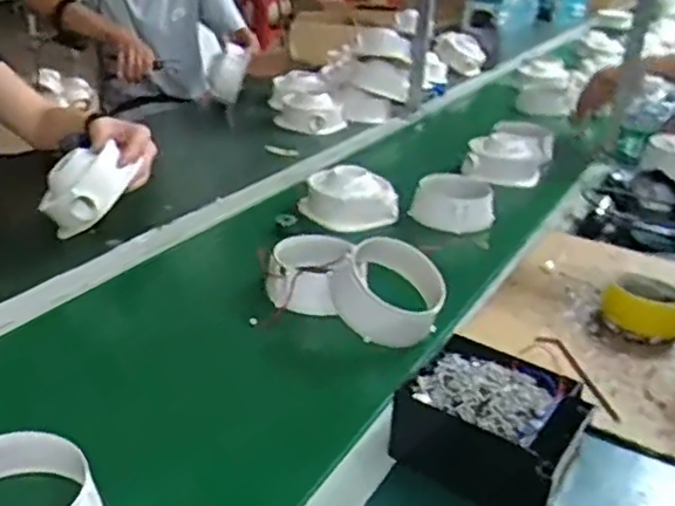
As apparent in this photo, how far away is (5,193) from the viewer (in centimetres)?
116.9

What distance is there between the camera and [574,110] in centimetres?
182.9

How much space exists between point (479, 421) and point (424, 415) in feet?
0.146

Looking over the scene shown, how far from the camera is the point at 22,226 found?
118.0cm

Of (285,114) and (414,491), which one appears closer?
(414,491)

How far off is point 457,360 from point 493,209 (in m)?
0.560

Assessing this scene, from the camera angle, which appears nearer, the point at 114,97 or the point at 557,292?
the point at 557,292

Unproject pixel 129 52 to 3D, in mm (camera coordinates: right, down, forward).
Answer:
(-454, -439, 1546)

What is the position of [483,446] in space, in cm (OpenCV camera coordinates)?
(11.6, 15.5, 58.6)

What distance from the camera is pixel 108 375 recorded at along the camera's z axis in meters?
0.994

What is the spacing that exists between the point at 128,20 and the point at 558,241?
1.331m

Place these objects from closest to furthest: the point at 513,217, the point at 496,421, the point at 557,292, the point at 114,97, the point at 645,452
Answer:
the point at 496,421, the point at 645,452, the point at 557,292, the point at 513,217, the point at 114,97

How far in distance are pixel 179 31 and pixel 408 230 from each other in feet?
3.661

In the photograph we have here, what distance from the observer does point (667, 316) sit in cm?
86.5

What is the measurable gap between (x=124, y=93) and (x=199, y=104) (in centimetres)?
20.4

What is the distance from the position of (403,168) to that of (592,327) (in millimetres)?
768

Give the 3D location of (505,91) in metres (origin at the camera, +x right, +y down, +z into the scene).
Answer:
(0.490, -0.472, 2.158)

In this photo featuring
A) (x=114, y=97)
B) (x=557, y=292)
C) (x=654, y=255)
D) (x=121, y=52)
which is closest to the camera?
(x=557, y=292)

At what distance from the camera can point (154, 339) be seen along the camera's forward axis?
101.7 cm

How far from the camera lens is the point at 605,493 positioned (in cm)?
64.1

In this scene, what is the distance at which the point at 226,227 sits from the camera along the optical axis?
3.611ft

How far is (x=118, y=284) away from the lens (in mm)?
1004

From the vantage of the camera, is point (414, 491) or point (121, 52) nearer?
point (414, 491)
